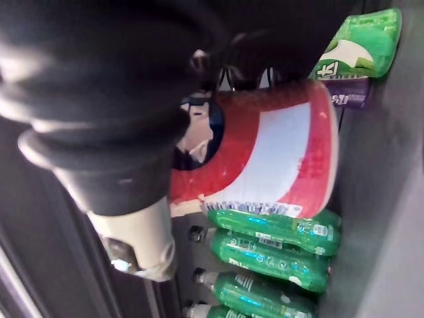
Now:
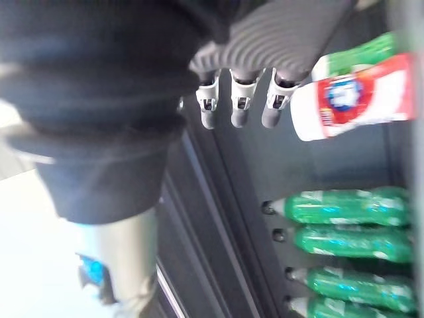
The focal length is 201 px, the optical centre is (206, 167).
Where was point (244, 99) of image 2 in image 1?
moved
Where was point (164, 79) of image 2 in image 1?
on the gripper
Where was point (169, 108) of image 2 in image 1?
on the gripper
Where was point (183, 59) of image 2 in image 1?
on the gripper
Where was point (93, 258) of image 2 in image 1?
moved
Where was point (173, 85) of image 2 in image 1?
on the gripper
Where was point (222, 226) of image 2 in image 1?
hidden
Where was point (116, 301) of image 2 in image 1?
on the gripper
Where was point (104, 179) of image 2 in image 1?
moved
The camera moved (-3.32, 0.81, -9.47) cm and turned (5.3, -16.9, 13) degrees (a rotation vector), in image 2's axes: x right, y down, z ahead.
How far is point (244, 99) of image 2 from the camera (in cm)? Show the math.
Match in image 1: it moved, so can't triangulate
Estimated depth ≈ 15.3 cm
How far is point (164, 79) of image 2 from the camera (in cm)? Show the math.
Match in image 1: it moves with the camera, so can't triangulate
Estimated depth ≈ 5.1 cm
